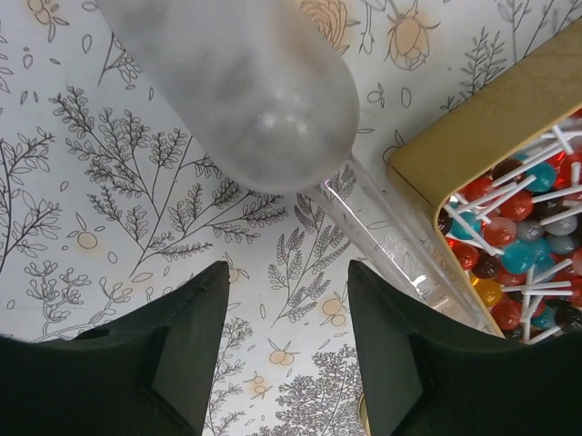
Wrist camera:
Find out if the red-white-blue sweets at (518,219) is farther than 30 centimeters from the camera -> no
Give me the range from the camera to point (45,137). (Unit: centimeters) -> Roughly 14.6 centimeters.
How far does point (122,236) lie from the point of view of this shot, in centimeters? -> That's 16.9 centimeters.
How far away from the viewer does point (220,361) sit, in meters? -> It's 0.211 meters away.
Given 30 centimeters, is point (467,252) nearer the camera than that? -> yes
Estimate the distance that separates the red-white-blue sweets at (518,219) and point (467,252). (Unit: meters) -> Just about 0.027 meters.
